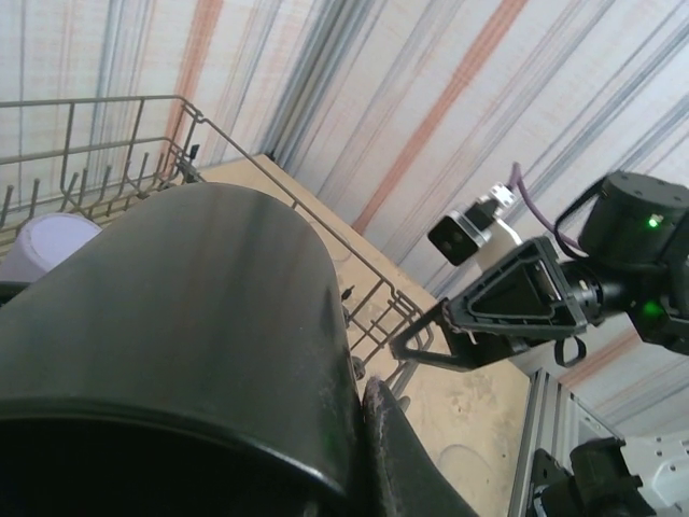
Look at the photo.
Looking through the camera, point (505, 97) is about 71 centimetres away.
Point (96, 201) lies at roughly 58 centimetres from the camera.
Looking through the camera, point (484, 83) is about 72 centimetres away.
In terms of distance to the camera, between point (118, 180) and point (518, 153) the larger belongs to point (518, 153).
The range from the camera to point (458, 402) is 66 centimetres.
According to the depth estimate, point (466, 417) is 64 centimetres from the camera.
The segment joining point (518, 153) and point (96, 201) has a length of 68 centimetres.
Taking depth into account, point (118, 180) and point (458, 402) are 62 centimetres apart.
